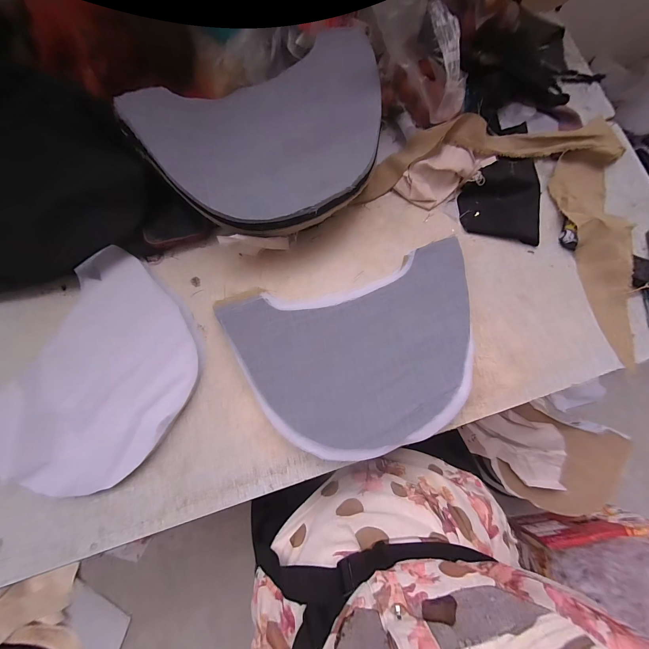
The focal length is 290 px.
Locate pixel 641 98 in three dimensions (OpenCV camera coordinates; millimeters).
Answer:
(812, -579, 755)

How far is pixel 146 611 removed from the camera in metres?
0.673

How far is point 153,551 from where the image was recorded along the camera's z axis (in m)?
0.683

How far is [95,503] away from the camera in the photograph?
0.329 m

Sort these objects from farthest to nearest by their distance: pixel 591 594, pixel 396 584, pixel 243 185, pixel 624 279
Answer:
pixel 591 594, pixel 624 279, pixel 243 185, pixel 396 584

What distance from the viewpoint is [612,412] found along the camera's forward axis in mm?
774

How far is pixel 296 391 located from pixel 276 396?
2.2 centimetres

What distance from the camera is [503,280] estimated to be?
1.279ft

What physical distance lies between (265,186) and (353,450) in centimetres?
30.5

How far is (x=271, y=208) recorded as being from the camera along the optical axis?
1.049 feet

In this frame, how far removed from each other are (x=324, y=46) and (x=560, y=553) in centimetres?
96.0

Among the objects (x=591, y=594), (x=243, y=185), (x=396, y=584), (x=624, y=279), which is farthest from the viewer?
(x=591, y=594)

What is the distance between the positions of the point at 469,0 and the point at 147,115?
444 millimetres

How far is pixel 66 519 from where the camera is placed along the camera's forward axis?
326 millimetres

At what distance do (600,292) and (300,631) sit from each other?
0.537m

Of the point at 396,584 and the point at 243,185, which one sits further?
the point at 243,185

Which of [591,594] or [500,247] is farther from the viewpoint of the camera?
[591,594]

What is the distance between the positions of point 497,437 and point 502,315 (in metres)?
0.352

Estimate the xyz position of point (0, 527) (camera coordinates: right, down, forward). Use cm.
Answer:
(-35.5, 22.2, 32.2)

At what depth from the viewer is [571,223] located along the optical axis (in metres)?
0.388

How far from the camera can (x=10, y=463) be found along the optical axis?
318 millimetres

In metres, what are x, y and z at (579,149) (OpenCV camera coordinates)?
(0.356, -0.244, 0.411)

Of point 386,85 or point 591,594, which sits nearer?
point 386,85
